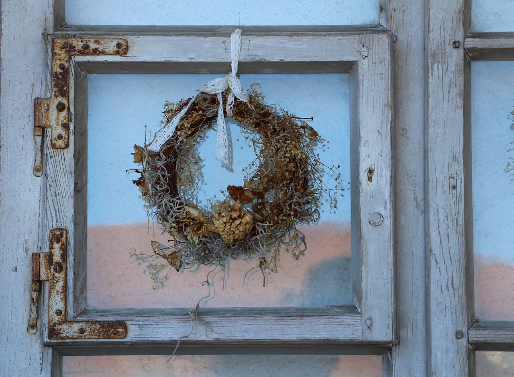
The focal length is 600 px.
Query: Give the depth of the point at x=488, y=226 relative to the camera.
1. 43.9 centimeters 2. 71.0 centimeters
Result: 2.
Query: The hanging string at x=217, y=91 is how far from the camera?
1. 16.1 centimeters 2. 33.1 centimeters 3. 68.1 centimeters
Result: 3.
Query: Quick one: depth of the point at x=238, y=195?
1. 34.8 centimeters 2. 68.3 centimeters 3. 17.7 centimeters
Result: 2.
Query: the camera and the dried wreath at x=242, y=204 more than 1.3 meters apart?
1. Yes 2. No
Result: 2.
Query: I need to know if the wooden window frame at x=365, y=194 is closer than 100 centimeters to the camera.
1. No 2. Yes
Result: 2.
